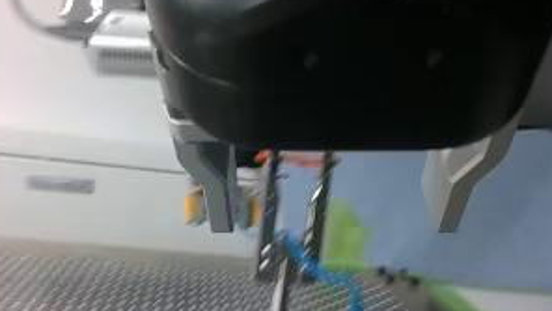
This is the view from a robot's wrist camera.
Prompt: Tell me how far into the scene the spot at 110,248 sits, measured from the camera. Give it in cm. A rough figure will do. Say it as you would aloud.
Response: sixty-four centimetres

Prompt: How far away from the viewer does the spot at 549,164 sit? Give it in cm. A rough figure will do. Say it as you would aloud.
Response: one hundred seven centimetres

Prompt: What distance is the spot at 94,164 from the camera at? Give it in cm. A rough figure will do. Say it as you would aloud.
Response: one hundred eight centimetres

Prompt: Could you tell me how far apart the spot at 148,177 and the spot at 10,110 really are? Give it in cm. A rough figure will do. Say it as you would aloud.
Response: forty-three centimetres

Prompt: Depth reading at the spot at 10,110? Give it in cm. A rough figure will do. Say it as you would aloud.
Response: one hundred twenty-nine centimetres

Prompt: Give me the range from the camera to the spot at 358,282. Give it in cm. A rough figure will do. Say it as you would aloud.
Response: sixty-three centimetres

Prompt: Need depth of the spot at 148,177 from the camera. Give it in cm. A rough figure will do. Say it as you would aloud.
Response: one hundred eight centimetres

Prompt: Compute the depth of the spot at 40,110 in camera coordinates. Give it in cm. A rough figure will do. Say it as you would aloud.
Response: one hundred thirty centimetres

